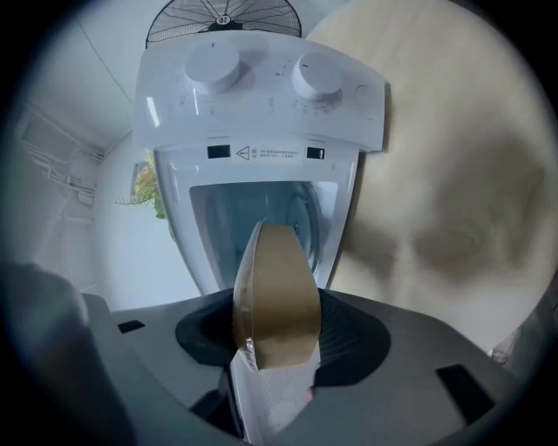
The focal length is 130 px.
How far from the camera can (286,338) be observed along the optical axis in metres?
0.07

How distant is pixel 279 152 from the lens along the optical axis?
0.412 feet

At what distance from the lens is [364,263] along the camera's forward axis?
0.19 meters

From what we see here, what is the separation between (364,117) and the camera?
0.10m

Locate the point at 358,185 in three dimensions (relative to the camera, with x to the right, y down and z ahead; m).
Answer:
(0.124, -0.063, 0.188)

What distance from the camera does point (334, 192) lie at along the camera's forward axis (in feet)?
0.59

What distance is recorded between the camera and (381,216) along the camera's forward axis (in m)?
0.15

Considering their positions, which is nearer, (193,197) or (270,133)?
(270,133)

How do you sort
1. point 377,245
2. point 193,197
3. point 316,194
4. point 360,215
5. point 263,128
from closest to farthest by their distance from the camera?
point 263,128
point 193,197
point 377,245
point 360,215
point 316,194

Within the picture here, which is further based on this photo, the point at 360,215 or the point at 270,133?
the point at 360,215

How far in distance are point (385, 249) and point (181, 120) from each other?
267mm

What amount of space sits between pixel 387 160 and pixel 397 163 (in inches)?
0.58

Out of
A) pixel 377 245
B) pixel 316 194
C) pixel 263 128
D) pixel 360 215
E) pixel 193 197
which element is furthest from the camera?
pixel 316 194

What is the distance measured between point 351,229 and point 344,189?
0.08 metres

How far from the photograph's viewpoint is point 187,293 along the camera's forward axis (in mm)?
1017

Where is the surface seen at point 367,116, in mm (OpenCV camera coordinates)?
(92, -115, 100)

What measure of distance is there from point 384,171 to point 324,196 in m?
0.09

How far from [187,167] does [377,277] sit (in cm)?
28.0

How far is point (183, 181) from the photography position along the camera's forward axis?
11.2cm

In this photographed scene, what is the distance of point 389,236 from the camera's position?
0.14m

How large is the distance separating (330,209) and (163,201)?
0.22 metres

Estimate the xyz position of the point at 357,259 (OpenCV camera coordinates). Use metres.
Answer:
(0.134, 0.061, 0.206)

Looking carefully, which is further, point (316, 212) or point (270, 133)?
point (316, 212)
